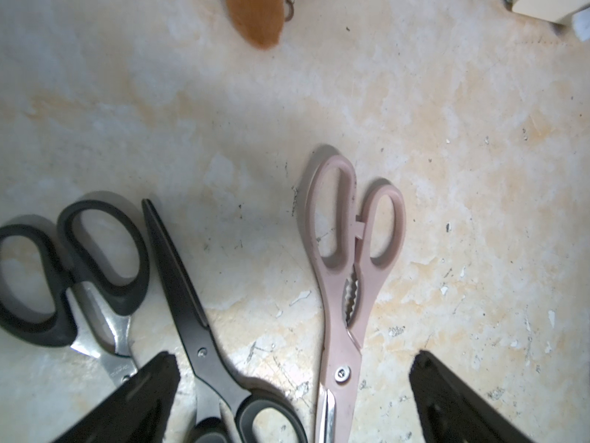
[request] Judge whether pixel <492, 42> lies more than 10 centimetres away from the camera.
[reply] yes
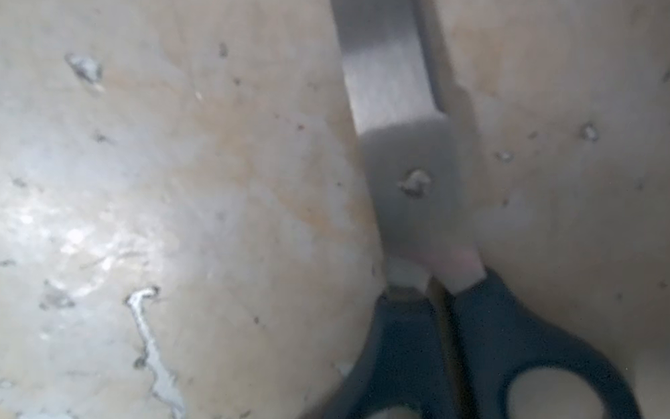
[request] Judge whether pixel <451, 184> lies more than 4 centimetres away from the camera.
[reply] yes
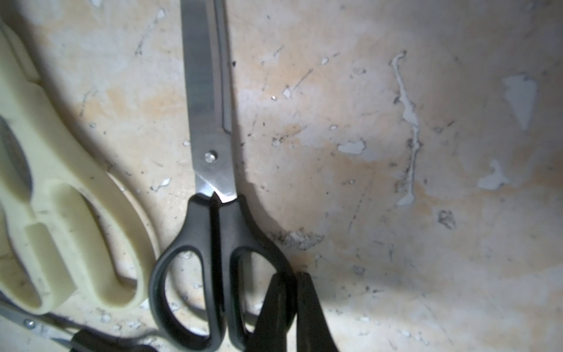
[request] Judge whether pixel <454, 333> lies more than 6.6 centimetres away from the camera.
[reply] yes
